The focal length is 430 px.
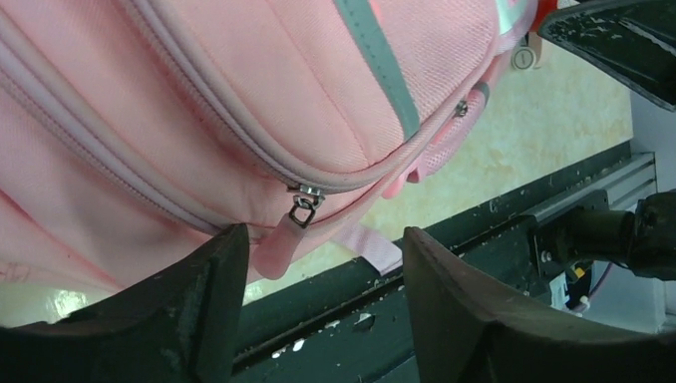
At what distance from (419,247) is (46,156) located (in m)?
0.112

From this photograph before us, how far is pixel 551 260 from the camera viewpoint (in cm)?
51.7

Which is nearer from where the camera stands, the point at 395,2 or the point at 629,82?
the point at 395,2

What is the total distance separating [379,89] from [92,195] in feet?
0.324

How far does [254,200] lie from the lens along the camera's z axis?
142mm

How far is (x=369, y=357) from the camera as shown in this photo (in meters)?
0.353

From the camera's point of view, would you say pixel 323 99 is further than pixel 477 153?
No

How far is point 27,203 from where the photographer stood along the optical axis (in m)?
0.127

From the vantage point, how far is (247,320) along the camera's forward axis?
0.288 metres

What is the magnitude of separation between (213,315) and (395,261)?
273mm

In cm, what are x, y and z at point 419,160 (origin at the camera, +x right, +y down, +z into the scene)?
(5.4, -2.1, 29.1)

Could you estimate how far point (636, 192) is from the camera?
70.2 cm

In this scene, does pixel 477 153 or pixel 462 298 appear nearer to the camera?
pixel 462 298

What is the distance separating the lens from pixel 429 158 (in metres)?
0.299

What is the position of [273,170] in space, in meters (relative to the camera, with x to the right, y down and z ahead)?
(-0.020, -0.007, 0.130)

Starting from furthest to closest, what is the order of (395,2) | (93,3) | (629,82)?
(629,82) > (395,2) > (93,3)

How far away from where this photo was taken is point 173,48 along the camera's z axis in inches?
4.19

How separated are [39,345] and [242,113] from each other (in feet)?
0.268

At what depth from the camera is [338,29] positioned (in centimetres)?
12.8

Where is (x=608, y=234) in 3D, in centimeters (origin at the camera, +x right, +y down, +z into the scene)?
(30.7, 4.9, 49.8)

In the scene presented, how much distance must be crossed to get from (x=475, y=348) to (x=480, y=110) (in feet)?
0.906

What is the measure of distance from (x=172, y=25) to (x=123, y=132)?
1.46 inches

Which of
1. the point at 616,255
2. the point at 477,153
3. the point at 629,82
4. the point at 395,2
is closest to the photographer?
the point at 395,2
